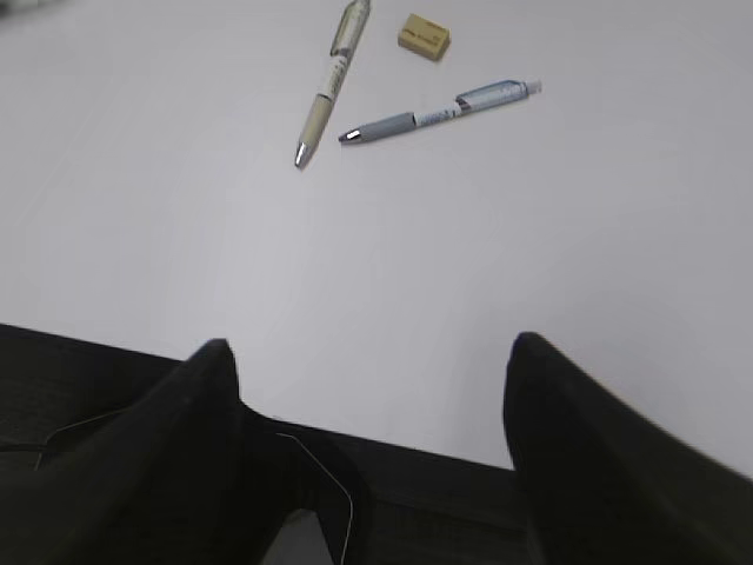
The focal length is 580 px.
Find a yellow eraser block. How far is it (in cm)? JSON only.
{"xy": [421, 35], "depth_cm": 40.4}
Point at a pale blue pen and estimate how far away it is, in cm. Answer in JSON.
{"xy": [495, 94], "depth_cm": 39.8}
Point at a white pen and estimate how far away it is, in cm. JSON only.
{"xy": [344, 50], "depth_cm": 40.7}
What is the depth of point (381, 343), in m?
0.37
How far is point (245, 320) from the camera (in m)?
0.38
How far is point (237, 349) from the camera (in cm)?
37.7
